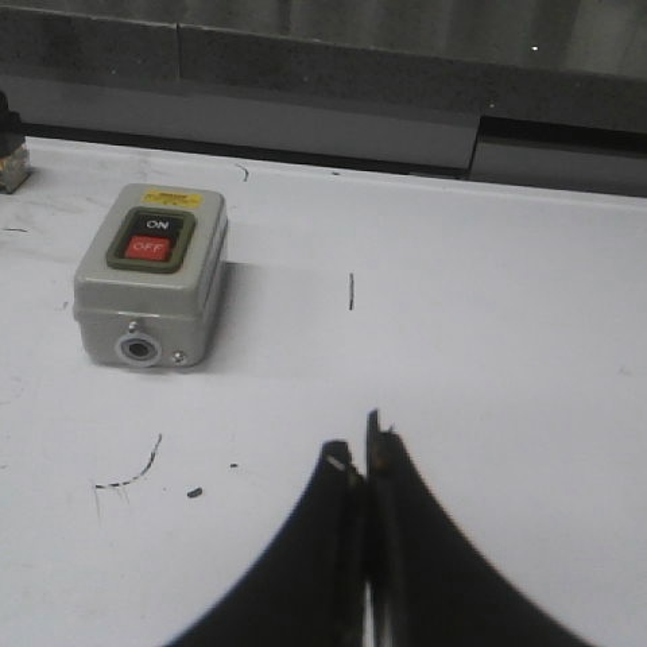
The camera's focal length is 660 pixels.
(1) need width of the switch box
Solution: 6.8 centimetres, roughly.
